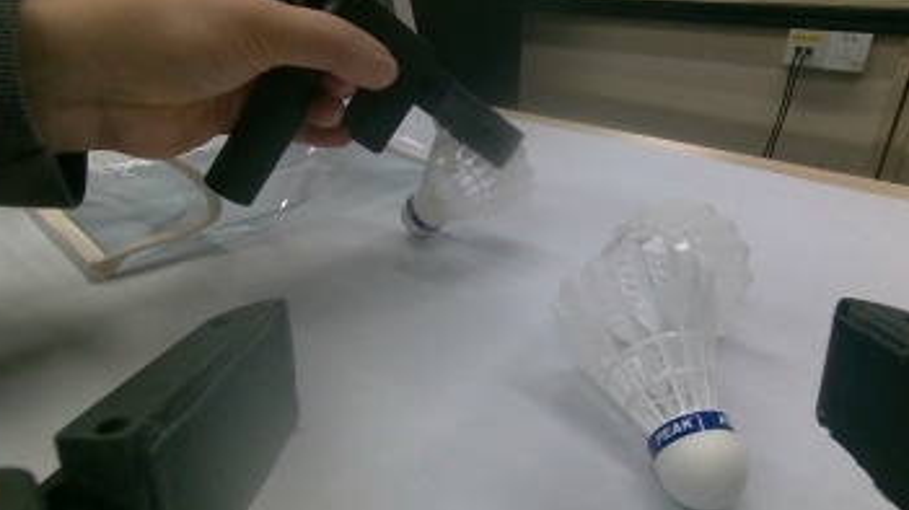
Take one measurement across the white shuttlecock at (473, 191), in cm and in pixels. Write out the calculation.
Actual size ~ 5.2 cm
Edge pixels: (422, 180), (515, 201)
Apparent size = sqrt((515 - 422)**2 + (201 - 180)**2) = 95 px
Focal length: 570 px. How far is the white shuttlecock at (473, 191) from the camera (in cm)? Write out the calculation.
Depth = focal length * actual size / apparent size = 570 * 5.2 / 95 = 31.2 cm
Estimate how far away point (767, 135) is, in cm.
148.6
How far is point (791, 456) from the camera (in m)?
0.183
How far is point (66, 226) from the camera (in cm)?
31.9
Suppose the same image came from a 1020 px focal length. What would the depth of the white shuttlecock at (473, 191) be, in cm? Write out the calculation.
Depth = focal length * actual size / apparent size = 1020 * 5.2 / 95 = 55.8 cm
